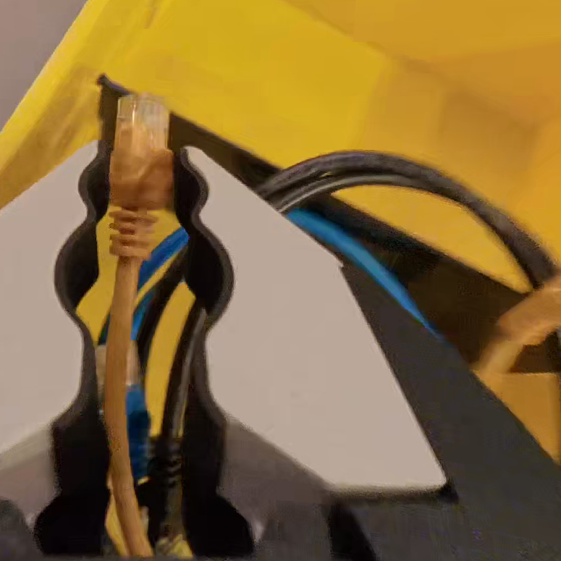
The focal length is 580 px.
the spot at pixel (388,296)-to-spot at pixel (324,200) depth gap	9.3 cm
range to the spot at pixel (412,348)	8.8 cm
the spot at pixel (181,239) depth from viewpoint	17.0 cm
